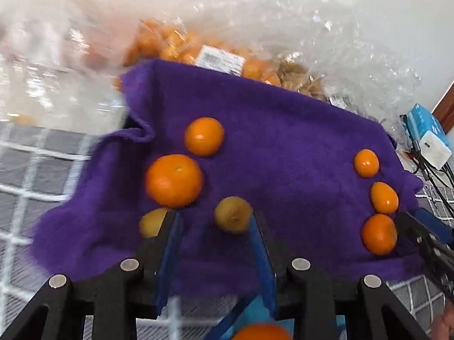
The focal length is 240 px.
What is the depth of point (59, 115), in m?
0.190
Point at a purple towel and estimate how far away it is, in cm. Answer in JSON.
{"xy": [282, 135], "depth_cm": 26.4}
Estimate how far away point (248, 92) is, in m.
0.262
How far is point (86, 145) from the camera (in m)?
0.189
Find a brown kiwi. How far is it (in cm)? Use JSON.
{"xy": [232, 214], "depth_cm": 16.2}
